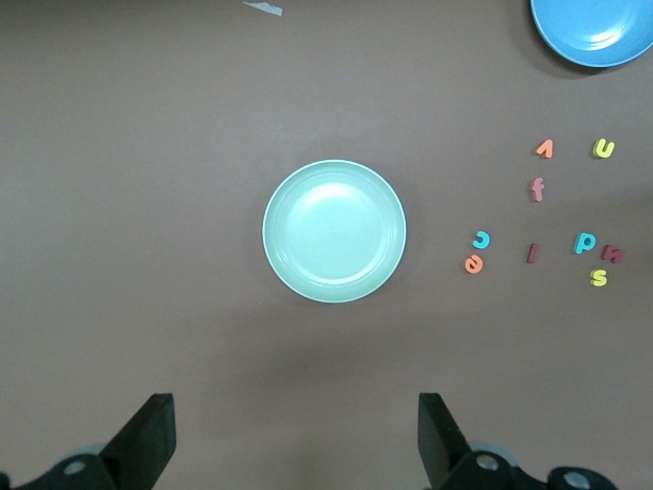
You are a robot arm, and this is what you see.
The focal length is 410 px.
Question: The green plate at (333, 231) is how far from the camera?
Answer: 58.8 centimeters

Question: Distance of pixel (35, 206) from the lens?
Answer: 57.8 centimeters

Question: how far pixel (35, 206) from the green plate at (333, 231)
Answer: 42.5 centimeters

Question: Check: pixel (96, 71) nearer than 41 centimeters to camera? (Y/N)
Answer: N

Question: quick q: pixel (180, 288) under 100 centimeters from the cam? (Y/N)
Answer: Y

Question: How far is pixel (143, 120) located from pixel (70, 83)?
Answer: 11.0 centimeters

